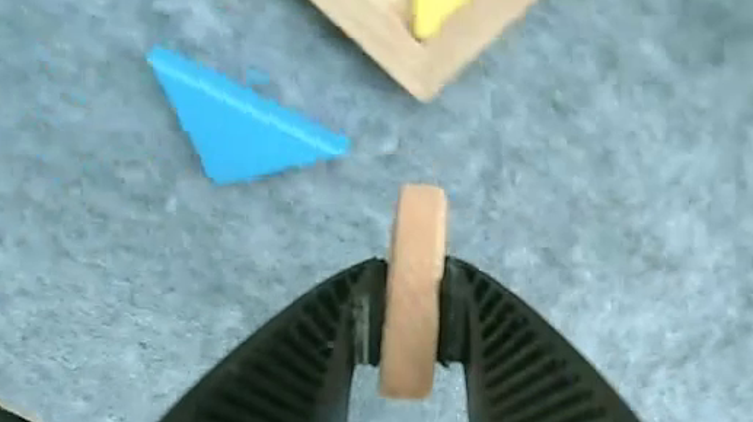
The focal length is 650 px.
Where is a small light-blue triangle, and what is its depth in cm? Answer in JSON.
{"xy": [246, 138], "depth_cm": 14.9}
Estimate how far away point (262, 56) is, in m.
0.148
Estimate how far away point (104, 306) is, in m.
0.186
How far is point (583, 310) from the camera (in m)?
0.179
